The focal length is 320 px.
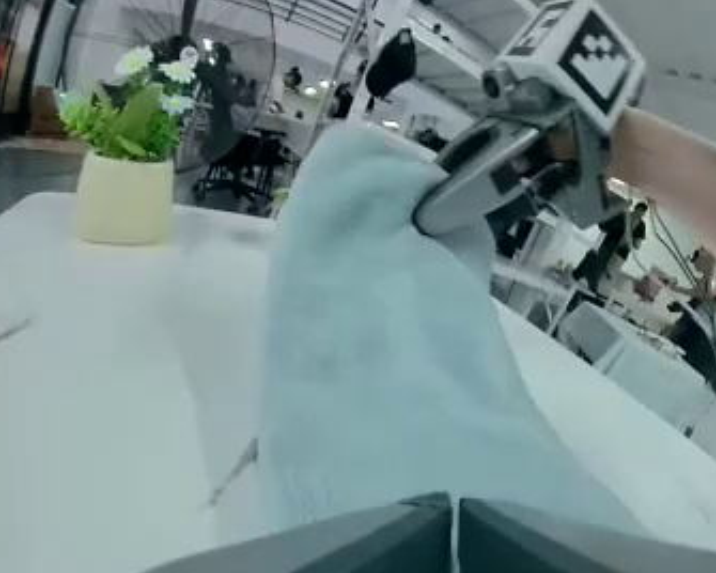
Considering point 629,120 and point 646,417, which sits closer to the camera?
point 629,120

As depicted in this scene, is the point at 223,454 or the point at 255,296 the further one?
the point at 255,296

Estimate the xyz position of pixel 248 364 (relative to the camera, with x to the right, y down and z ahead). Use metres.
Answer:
(-0.069, 0.047, 0.201)

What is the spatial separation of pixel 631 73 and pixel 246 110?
1.387 metres

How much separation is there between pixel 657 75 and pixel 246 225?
3.675 meters

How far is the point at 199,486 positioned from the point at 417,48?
1558 mm

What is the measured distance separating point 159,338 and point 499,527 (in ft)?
0.699

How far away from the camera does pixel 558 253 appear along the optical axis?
243.5 cm

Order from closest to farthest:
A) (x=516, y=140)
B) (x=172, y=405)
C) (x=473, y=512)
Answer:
1. (x=473, y=512)
2. (x=172, y=405)
3. (x=516, y=140)

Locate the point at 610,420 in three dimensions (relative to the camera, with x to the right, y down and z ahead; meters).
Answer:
(0.252, 0.132, 0.241)

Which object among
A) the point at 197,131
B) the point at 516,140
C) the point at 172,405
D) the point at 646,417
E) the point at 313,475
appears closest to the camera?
the point at 313,475

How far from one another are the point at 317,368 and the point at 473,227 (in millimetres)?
148

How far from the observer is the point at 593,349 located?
4.396ft

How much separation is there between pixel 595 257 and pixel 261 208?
8.409 ft

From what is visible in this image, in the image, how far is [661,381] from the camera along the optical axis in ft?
3.481

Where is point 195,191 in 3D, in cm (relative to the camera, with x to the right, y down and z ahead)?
(-131.6, -77.5, 262.7)

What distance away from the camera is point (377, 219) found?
22.4cm

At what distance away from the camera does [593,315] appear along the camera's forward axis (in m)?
1.511

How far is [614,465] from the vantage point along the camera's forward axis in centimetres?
17.6

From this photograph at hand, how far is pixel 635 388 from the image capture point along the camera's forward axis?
111.5 centimetres

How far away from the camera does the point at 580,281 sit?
2066mm

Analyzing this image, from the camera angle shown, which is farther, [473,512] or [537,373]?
[537,373]

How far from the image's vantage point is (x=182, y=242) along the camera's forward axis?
14.06 inches
